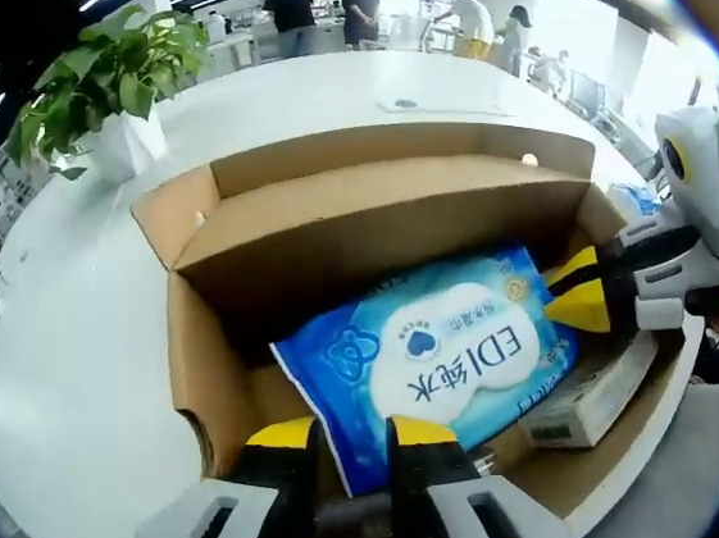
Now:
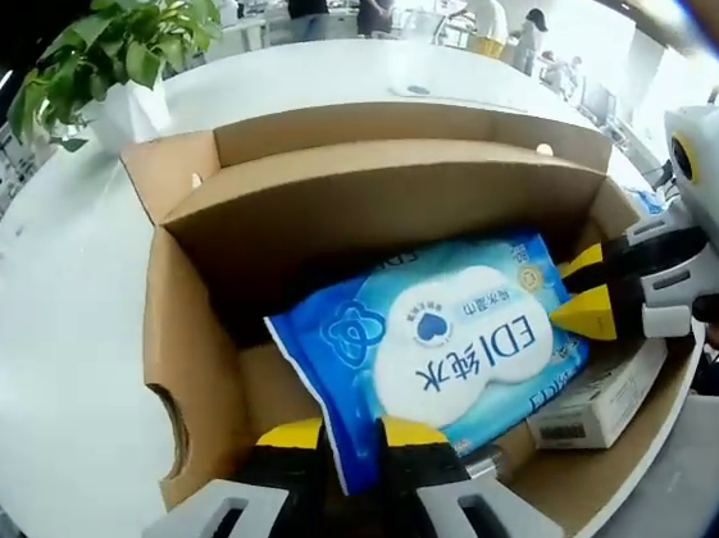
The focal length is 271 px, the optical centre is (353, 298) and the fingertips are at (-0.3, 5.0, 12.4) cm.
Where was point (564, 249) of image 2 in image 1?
[552, 255]
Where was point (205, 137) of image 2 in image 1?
[204, 174]
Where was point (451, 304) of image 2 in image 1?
[439, 321]
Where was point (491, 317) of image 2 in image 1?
[477, 330]
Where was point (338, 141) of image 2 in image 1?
[332, 167]
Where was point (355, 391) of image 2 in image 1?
[354, 405]
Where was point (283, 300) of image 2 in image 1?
[286, 326]
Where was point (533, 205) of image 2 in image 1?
[518, 219]
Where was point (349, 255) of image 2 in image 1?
[344, 281]
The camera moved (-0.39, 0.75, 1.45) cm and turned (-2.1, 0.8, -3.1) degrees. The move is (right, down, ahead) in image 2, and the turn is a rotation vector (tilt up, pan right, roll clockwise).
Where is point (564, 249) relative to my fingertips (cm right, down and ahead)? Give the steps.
Match in image 1: (552, 255)
Lens distortion: too large to triangulate
Depth by eye ≈ 18.9 cm
Right of the camera ≈ 19.3 cm
Down from the camera ≈ -4.5 cm
Offset = (right, down, depth) − fingertips = (19.3, -4.5, 18.9) − (-0.3, 5.0, 12.4) = (19.6, -9.5, 6.5) cm
Between the fingers? no
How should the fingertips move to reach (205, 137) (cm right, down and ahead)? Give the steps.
Match in image 1: (204, 174)
Lens distortion: too large to triangulate
Depth by eye ≈ 16.2 cm
Right of the camera ≈ -11.6 cm
Down from the camera ≈ -12.7 cm
Offset = (right, down, depth) − fingertips = (-11.6, -12.7, 16.2) − (-0.3, 5.0, 12.4) = (-11.3, -17.7, 3.8) cm
Between the fingers? no
